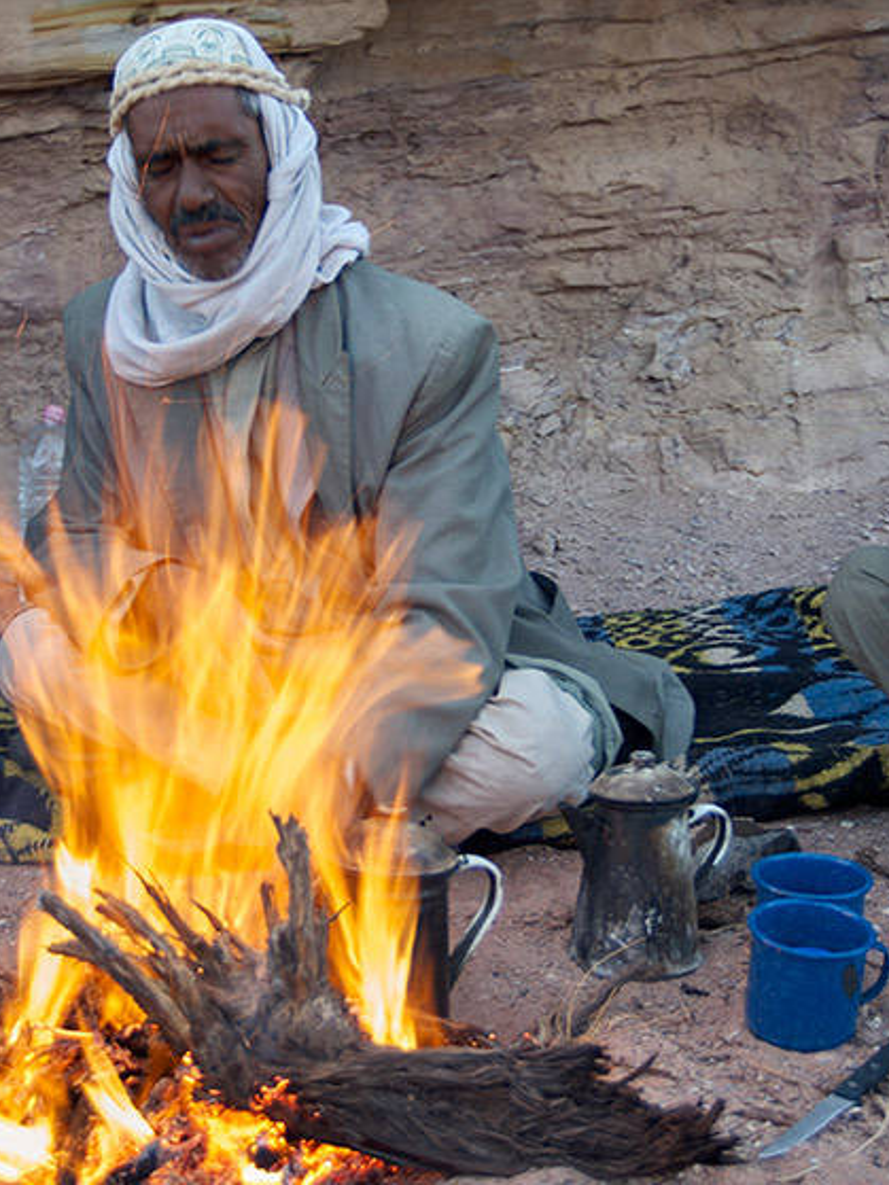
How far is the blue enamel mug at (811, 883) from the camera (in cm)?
324.8
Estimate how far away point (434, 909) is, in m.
3.008
